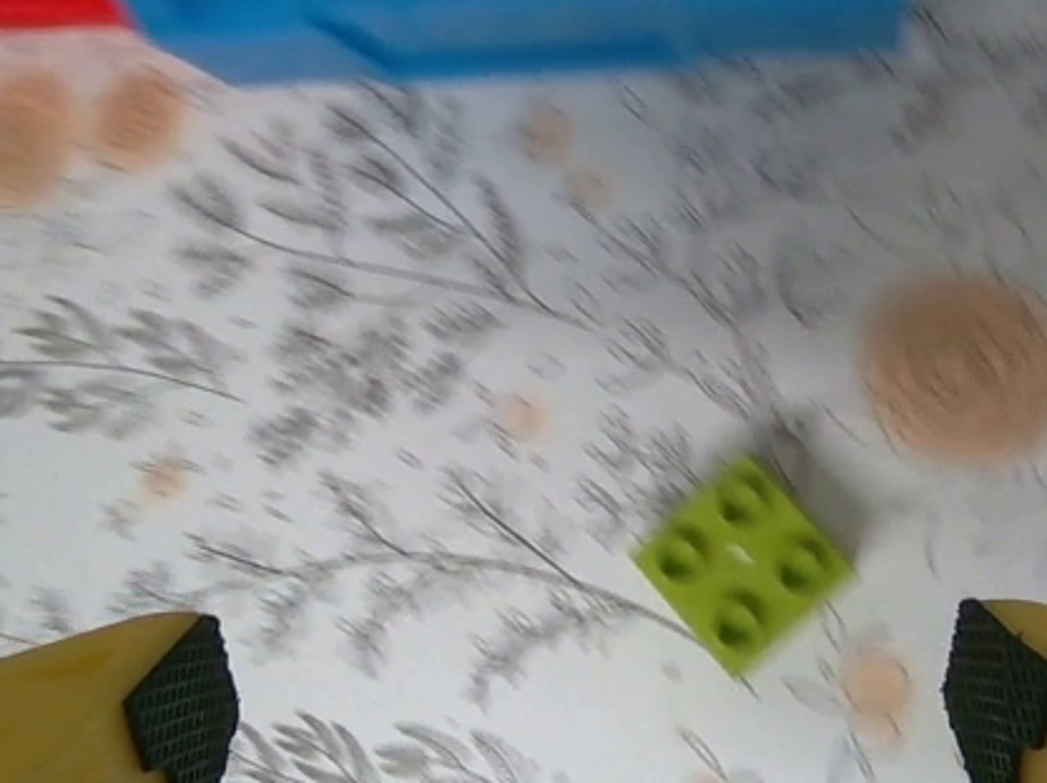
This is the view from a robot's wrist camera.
<question>Looking at the lone green brick, how wide is it?
Options: 0.032 metres | 0.057 metres | 0.101 metres</question>
<answer>0.032 metres</answer>
<question>How far is the blue bin from me, looking through this camera?
Options: 0.075 metres | 0.117 metres | 0.048 metres | 0.183 metres</question>
<answer>0.183 metres</answer>
<question>Which of the lone green brick and the table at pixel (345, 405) is the camera farther from?
Options: the table | the lone green brick</question>
<answer>the table</answer>
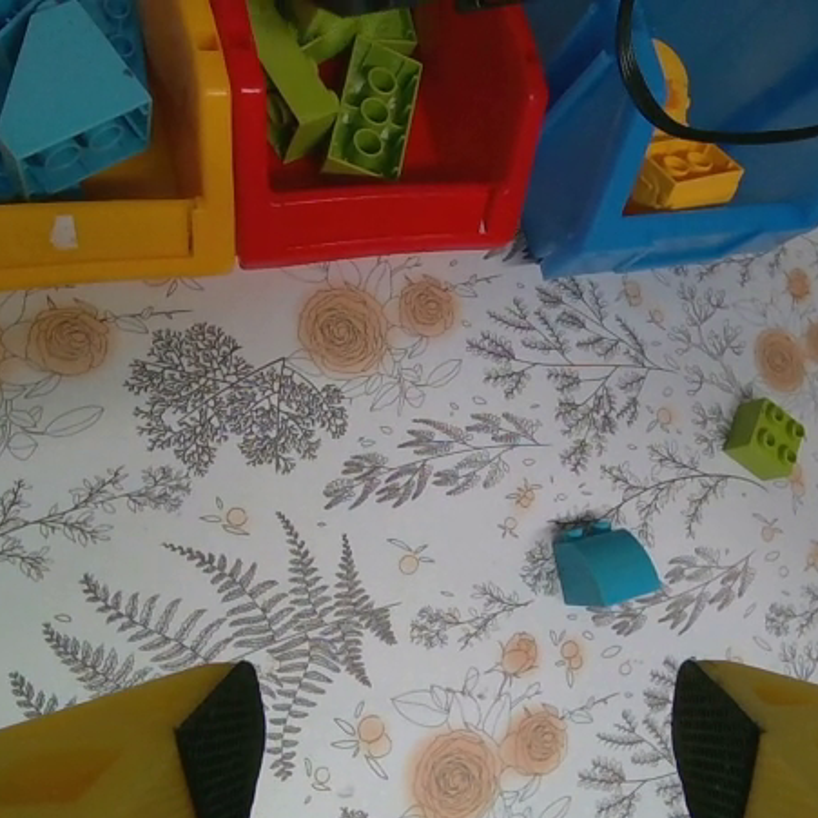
<question>Looking at the loose green brick at pixel (766, 438), how wide is it?
Options: 0.027 metres | 0.073 metres | 0.037 metres | 0.052 metres</question>
<answer>0.037 metres</answer>
<question>How far is the loose green brick at pixel (766, 438) from me, looking through this camera?
Options: 0.234 metres | 0.369 metres</question>
<answer>0.369 metres</answer>
<question>Which of the yellow bin and the blue brick at pixel (603, 564) is the camera farther from?
Options: the blue brick | the yellow bin</question>
<answer>the blue brick</answer>
